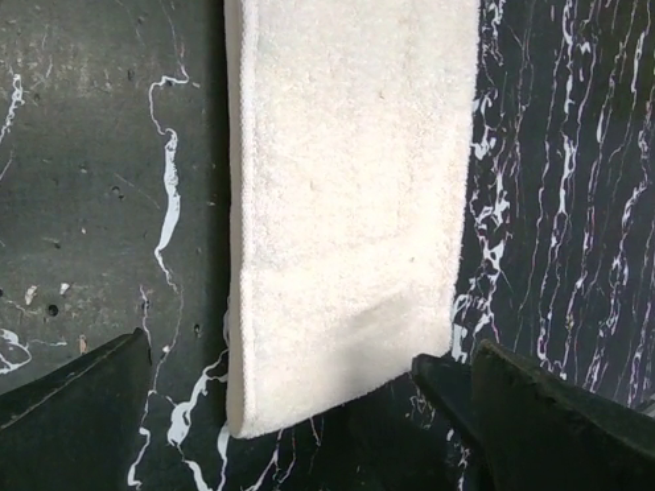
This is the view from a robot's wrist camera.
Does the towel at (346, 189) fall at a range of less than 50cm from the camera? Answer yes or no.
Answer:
Yes
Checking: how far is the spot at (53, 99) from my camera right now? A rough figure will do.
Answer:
19cm
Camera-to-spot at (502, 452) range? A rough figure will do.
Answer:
12cm
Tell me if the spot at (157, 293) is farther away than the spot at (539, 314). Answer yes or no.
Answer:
No
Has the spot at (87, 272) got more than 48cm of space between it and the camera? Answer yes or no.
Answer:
No
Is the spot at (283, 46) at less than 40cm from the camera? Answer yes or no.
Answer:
Yes
